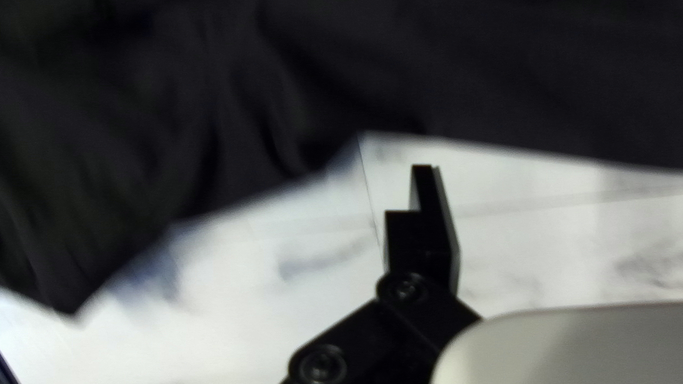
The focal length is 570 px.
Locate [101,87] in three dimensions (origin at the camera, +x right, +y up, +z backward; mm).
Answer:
(-122, 54, -291)

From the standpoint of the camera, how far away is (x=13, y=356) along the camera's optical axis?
43.9 centimetres

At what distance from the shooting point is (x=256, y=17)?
268 mm

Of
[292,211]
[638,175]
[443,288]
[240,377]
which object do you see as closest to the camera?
[443,288]

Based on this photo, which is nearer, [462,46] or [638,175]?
[462,46]

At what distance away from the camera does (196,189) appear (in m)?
0.317

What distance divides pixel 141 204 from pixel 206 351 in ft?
0.465

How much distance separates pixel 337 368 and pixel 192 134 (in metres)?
0.232

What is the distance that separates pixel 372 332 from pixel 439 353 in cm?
1.8

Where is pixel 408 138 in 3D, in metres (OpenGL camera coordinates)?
(0.036, 0.029, -0.300)

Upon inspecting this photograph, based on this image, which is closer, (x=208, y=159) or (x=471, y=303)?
(x=208, y=159)

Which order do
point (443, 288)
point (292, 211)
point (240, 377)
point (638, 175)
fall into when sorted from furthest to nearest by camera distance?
point (240, 377) → point (292, 211) → point (638, 175) → point (443, 288)

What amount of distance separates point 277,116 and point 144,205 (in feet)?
0.313

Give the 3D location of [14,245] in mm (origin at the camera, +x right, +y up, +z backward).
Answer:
(-177, -29, -315)

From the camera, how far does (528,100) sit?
0.903ft

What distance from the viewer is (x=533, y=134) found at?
288mm

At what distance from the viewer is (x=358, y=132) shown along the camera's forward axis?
29.3cm

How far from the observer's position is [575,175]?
0.297 metres

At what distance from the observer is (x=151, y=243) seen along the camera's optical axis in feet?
1.116

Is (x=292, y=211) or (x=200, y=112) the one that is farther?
(x=292, y=211)

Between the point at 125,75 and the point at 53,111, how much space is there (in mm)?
42

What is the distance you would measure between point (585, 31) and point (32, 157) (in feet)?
0.944

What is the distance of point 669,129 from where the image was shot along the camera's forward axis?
27.5 cm
